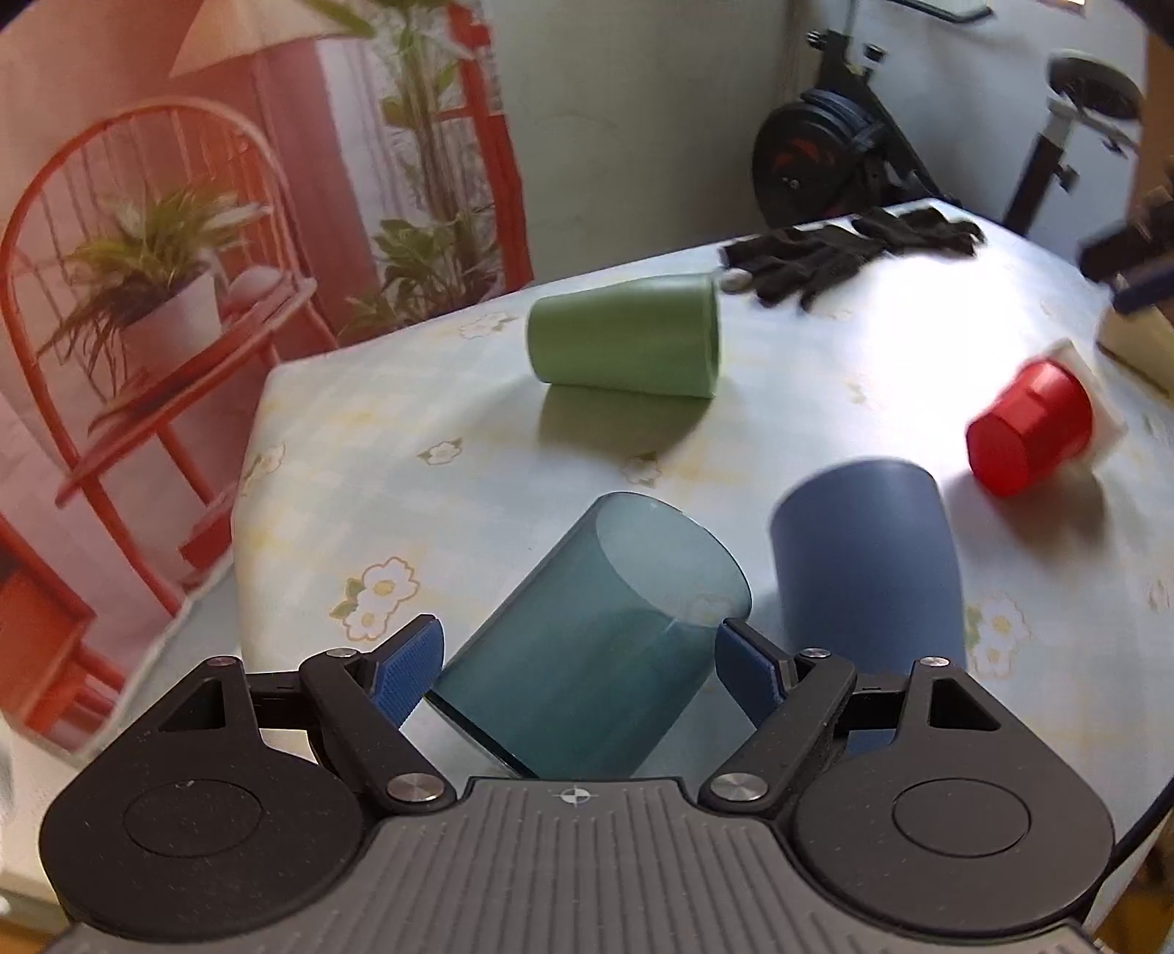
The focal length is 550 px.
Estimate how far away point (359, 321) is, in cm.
77.6
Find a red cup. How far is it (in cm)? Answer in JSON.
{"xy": [1037, 425], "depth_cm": 19.8}
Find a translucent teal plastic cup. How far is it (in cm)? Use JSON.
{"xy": [593, 657], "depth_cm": 13.1}
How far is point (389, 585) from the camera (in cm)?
24.3
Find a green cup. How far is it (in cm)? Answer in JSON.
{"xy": [646, 336], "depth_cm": 27.4}
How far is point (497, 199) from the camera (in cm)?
91.5
